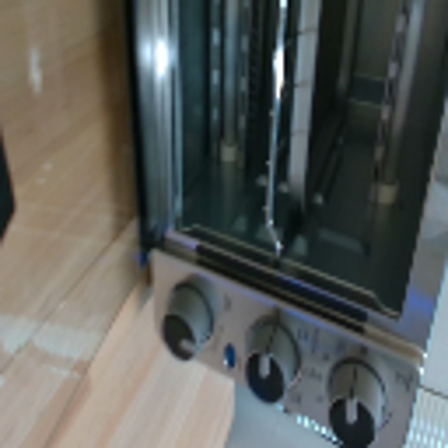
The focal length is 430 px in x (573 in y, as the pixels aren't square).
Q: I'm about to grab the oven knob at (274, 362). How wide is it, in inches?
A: Just about 1.3 inches.
